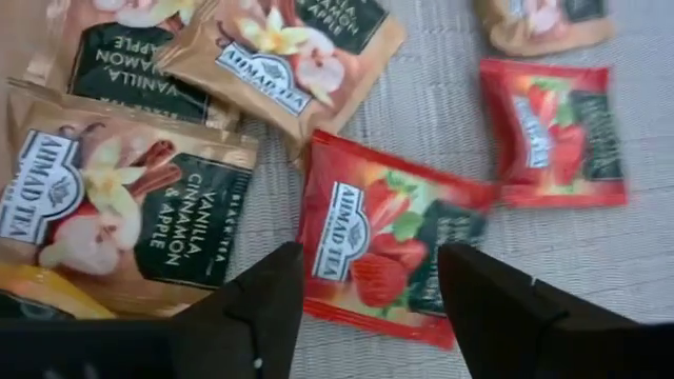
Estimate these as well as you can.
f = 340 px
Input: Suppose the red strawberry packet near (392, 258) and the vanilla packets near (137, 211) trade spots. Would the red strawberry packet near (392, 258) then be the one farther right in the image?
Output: no
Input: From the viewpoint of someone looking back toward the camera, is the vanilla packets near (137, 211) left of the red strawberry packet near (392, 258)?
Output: no
